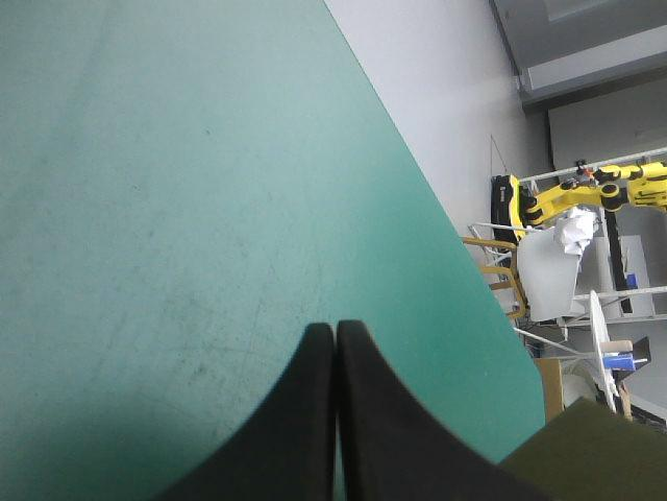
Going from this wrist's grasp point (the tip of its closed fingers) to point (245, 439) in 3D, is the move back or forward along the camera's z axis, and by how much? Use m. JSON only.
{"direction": "back", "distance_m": 0.047}

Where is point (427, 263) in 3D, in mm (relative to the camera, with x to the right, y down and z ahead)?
(118, 47, 619)

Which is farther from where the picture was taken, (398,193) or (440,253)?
(440,253)

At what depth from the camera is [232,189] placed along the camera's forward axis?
1.104ft

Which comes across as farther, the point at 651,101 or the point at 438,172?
the point at 651,101

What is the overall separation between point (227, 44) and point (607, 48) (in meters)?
6.55

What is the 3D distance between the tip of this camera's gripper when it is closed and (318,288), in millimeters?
283

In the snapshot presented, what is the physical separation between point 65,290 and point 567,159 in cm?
687.5

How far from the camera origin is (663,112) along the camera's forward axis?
18.903 feet

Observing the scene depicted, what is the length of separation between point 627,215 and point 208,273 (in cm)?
618.0

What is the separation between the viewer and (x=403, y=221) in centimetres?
58.0

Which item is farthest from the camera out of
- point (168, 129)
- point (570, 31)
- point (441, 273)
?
point (570, 31)

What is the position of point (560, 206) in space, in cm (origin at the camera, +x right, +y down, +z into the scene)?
(221.6, -18.0, 499.4)

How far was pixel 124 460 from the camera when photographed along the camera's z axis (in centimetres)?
23.6

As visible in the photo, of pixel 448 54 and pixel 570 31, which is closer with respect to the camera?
pixel 448 54

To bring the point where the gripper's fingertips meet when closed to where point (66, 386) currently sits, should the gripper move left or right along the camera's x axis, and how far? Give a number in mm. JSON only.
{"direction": "left", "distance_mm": 113}

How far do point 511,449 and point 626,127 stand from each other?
246.56 inches

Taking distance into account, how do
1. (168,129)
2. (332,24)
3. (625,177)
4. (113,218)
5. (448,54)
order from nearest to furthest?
(113,218), (168,129), (332,24), (448,54), (625,177)

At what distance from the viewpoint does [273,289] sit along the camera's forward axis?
1.159ft

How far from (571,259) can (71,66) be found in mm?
3154

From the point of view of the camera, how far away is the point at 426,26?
12.377 ft

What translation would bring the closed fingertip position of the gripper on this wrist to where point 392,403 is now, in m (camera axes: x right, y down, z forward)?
(0.008, -0.003, -0.038)

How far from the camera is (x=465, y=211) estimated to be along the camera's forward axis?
4151 millimetres

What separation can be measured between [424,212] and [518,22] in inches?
228.24

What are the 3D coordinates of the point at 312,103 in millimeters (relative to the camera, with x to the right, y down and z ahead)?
(-15, -106, 450)

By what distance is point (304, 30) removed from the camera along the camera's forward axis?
463mm

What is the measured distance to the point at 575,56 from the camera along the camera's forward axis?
597.9 centimetres
